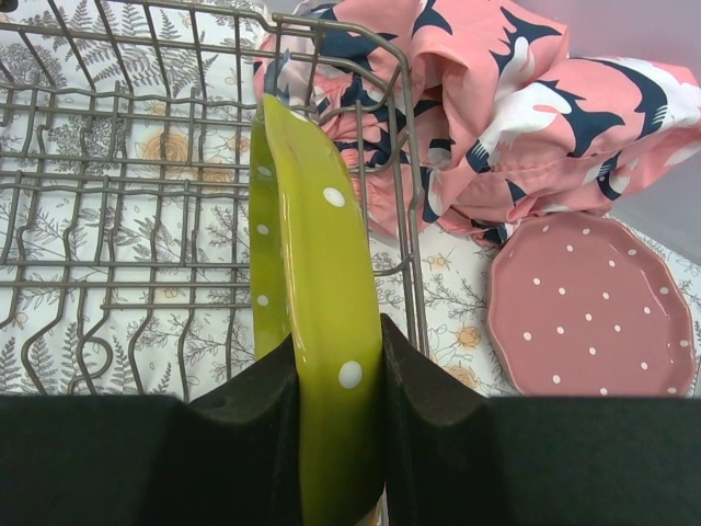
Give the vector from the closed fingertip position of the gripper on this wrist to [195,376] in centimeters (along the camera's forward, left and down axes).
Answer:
(15.3, 10.8, 5.7)

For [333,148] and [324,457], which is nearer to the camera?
[324,457]

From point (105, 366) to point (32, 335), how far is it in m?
0.053

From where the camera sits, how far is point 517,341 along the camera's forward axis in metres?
0.350

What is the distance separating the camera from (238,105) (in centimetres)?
36.7

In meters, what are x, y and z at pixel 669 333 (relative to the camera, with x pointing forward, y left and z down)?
(0.378, -0.283, 0.058)

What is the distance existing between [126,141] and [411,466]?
0.359 meters

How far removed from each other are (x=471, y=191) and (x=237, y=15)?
209 millimetres

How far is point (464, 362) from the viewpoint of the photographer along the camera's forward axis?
0.346 meters

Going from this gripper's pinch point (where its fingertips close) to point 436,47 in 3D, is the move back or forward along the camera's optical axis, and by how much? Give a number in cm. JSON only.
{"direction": "forward", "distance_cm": 11.6}

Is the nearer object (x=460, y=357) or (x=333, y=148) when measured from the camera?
(x=333, y=148)

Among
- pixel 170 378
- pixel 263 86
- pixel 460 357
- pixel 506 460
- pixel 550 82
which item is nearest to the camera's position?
pixel 506 460

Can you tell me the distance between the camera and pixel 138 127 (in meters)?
0.348

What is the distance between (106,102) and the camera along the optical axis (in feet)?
1.148

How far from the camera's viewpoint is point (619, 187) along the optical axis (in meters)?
0.343

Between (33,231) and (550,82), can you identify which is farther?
(33,231)

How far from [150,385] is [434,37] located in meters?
0.297

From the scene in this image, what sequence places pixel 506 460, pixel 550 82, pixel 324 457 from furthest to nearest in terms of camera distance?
pixel 550 82, pixel 324 457, pixel 506 460

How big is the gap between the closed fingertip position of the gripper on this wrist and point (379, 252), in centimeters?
21.4

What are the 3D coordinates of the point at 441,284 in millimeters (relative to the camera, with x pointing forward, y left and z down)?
(363, -77, 14)

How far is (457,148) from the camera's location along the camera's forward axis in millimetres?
297

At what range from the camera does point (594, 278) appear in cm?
38.3

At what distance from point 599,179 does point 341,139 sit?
0.215m

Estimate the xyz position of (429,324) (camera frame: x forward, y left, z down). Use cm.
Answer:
(35.0, -6.4, 4.6)

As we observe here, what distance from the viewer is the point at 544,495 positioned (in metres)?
0.030

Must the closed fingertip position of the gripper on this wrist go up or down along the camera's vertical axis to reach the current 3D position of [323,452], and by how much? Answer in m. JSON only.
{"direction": "down", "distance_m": 0.022}

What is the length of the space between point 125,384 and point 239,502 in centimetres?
27.4
